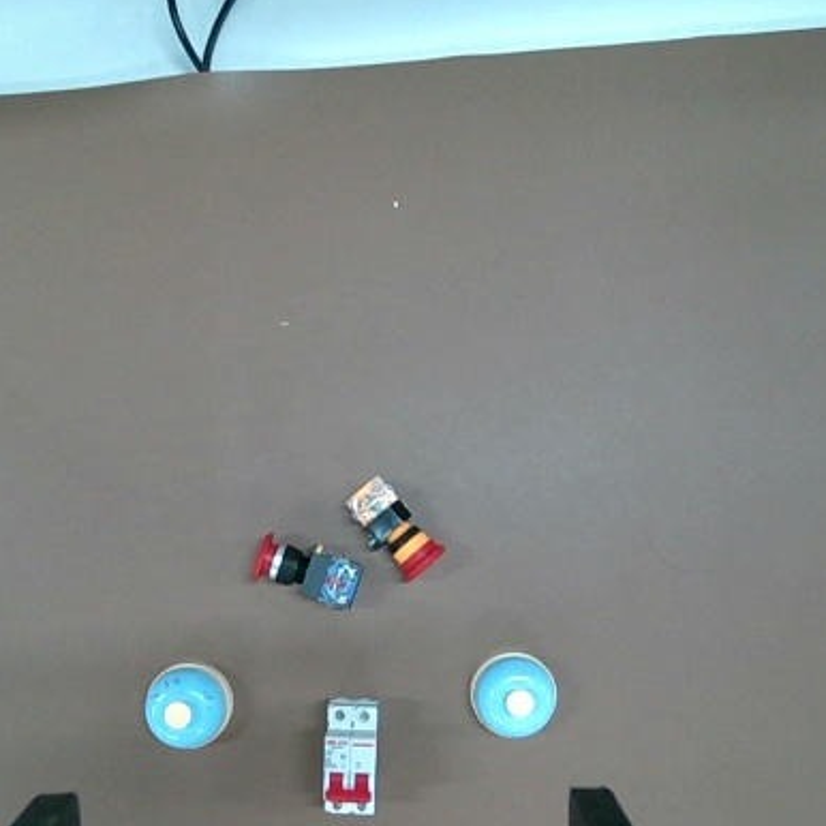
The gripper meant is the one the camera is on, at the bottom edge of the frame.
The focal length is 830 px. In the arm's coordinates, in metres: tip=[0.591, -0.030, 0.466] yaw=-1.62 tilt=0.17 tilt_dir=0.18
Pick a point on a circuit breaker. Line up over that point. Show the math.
Circuit breaker: pixel (354, 720)
Going straight down, the gripper lands at: (385, 613)
Gap right in the picture ≈ -0.022 m
Gap up in the picture ≈ -0.072 m
Picture right, in the arm's axes = (cos(yaw), sin(yaw)) = (cos(-1.62), sin(-1.62)) = (-0.049, -0.999)
Picture up, in the arm's axes = (-sin(yaw), cos(yaw)) = (0.999, -0.049)
Move = gap right · picture right + gap up · picture up = -0.022 · (-0.049, -0.999) + (-0.072) · (0.999, -0.049) = (-0.071, 0.026) m
Target = tip + move = (0.591, -0.030) + (-0.071, 0.026) = (0.520, -0.004) m
Distance to move = √((-0.071)² + 0.026²) = 0.076 m
Lined up already (within 0.02 m)? 0.076 ≥ 0.02, so no
